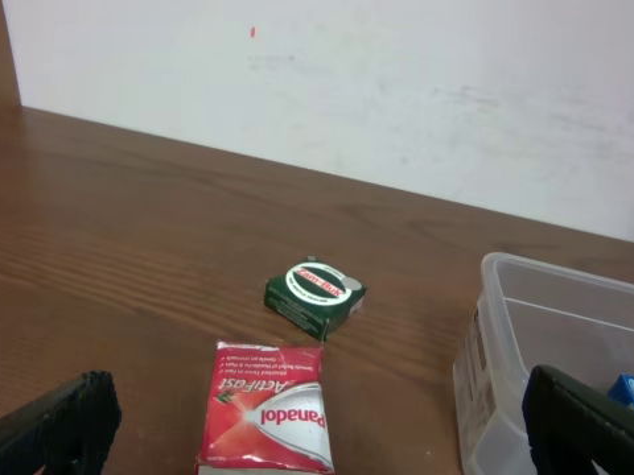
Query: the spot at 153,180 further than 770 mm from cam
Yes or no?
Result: no
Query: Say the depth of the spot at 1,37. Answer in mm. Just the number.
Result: 590
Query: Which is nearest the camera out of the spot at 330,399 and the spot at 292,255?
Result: spot at 330,399
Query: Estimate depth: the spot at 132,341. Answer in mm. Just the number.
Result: 307
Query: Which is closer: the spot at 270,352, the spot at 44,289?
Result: spot at 270,352
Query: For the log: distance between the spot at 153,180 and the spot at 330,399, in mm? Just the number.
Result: 358
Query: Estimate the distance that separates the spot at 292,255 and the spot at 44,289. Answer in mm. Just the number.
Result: 218
